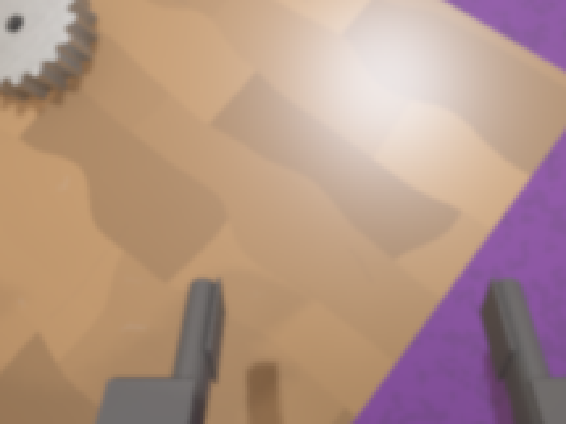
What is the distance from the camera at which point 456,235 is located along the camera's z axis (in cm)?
16.8

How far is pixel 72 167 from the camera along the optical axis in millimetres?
202

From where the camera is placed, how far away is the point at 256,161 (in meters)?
0.19

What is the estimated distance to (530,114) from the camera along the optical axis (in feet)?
0.55

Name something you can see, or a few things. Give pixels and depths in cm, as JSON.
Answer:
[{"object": "gear", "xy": [43, 35], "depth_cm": 19.5}]

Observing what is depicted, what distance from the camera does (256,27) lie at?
0.633 feet
